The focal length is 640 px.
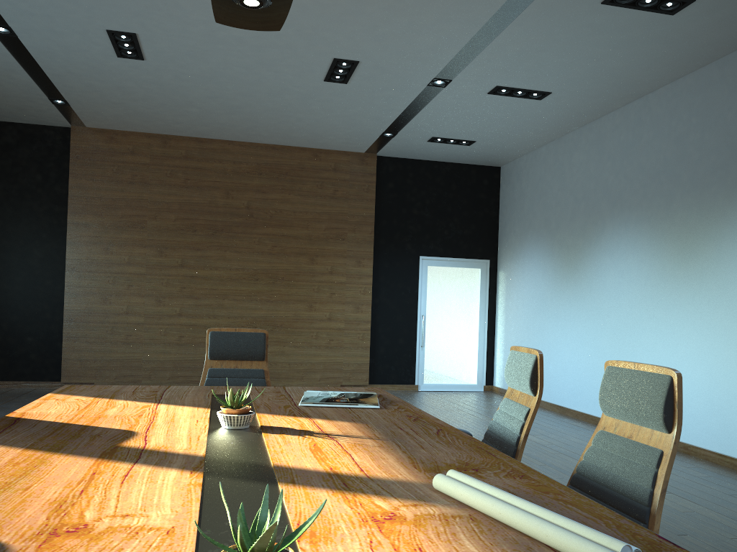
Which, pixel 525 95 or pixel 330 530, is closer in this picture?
pixel 330 530

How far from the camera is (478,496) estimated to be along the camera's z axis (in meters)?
1.53

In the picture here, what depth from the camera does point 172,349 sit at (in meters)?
9.27

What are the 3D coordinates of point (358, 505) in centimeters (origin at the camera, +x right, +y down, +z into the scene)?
(-3, 48, 154)

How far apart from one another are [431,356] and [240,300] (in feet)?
10.4

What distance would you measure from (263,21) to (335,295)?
7024 mm

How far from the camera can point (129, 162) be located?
360 inches

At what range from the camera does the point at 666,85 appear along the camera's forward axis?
661 centimetres

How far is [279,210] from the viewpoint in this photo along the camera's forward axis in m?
9.61

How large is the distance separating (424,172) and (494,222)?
143cm

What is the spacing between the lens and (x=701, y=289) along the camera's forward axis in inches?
237

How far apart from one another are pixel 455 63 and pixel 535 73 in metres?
0.85

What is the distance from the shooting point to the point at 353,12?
17.2ft

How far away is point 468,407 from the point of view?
8.65 m

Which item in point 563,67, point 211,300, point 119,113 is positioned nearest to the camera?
point 563,67

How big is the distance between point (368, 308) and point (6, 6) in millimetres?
6064

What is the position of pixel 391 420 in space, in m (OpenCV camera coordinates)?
(0.10, 0.50, 2.76)

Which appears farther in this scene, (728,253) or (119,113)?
(119,113)

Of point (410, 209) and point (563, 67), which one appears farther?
point (410, 209)

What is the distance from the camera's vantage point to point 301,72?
6.61 meters

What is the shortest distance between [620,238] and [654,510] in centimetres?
587

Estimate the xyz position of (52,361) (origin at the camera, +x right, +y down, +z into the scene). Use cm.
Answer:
(-447, 79, 900)

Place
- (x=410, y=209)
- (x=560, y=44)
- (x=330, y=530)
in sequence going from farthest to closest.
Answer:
(x=410, y=209), (x=560, y=44), (x=330, y=530)
